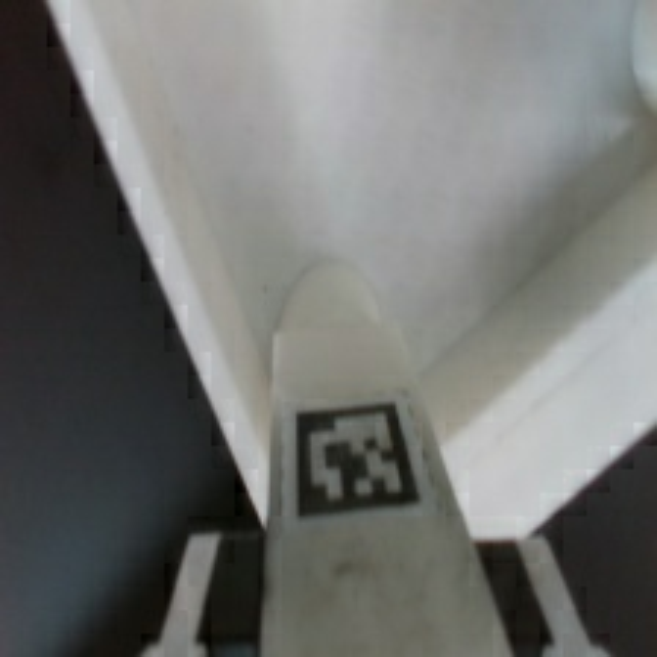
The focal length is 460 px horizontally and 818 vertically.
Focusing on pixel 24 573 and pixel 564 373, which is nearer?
pixel 564 373

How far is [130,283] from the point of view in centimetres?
13.8

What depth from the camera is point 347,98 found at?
0.131m

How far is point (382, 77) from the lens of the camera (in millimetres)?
130

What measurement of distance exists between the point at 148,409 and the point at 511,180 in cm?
11.9

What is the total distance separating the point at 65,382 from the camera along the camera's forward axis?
14.3 cm

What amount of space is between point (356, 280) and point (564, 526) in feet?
0.307

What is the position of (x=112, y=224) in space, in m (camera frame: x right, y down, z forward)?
(-0.064, -0.016, 0.135)

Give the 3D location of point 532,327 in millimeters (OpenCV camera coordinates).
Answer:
(57, 1, 132)

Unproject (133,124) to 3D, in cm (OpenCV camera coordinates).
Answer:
(-4.5, -2.5, 10.4)

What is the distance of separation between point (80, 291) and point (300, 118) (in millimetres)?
71

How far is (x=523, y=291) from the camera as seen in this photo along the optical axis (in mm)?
144

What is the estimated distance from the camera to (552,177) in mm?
139

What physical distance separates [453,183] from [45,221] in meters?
0.118

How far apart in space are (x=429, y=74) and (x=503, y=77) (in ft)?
0.069

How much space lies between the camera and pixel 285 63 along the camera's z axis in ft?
0.420

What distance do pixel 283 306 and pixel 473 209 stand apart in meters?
0.060

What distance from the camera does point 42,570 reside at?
0.511ft

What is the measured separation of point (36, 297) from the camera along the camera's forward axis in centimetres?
13.7

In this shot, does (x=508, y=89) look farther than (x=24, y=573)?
No
